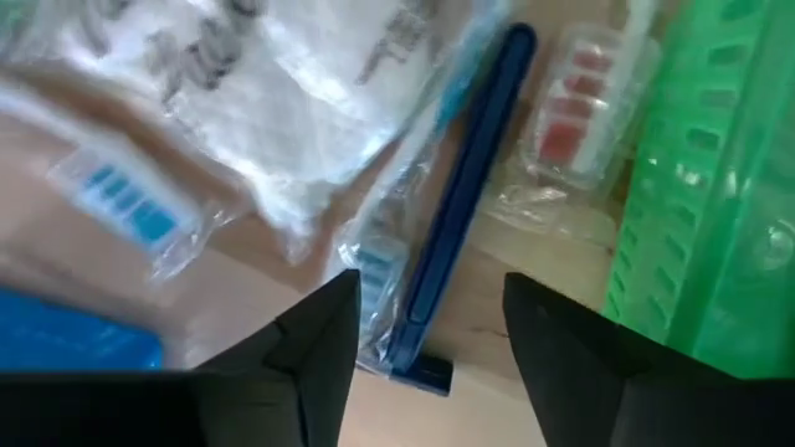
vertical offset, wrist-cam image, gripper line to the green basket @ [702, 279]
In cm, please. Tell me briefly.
1.8 cm up.

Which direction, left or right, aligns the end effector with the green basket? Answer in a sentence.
I'm going with right.

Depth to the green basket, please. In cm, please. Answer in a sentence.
I'd estimate 8.1 cm.

